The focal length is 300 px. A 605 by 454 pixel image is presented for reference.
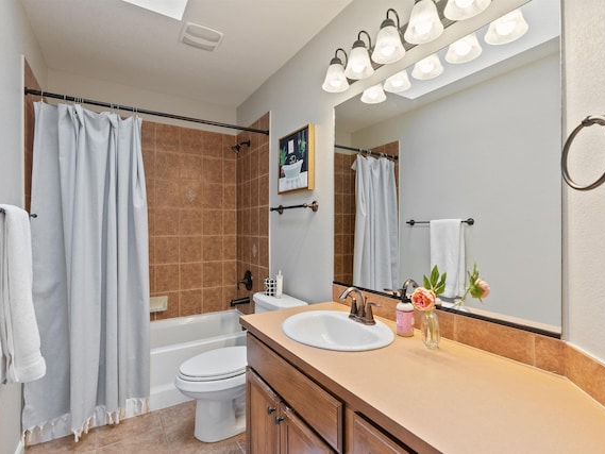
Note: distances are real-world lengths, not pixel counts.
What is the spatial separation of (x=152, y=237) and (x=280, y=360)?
2053mm

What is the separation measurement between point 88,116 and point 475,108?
228 centimetres

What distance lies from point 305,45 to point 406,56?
90cm

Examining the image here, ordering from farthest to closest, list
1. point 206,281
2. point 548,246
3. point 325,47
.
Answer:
point 206,281, point 325,47, point 548,246

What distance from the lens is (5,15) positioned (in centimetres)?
135

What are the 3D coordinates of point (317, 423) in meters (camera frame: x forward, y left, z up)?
(0.92, -0.05, -0.60)

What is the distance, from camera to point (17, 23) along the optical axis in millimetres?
1537

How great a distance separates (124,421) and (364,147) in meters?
2.32

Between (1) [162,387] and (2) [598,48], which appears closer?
(2) [598,48]

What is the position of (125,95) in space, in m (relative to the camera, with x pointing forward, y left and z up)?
(2.58, 1.51, 1.13)

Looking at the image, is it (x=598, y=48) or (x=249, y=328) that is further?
(x=249, y=328)

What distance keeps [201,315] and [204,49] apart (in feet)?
7.23

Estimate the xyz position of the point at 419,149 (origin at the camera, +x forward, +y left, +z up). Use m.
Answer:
(1.32, -0.51, 0.34)

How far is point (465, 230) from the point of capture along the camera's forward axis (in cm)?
112

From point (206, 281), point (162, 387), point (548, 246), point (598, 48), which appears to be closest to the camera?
point (598, 48)

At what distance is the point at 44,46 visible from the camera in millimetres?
2011

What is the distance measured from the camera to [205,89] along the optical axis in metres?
2.66

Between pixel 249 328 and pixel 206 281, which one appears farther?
pixel 206 281

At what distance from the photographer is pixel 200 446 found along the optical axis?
1776 millimetres

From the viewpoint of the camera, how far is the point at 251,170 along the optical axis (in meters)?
2.77

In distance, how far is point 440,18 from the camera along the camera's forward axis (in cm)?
117

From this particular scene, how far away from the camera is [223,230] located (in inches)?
120

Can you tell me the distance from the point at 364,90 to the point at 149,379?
2305 mm
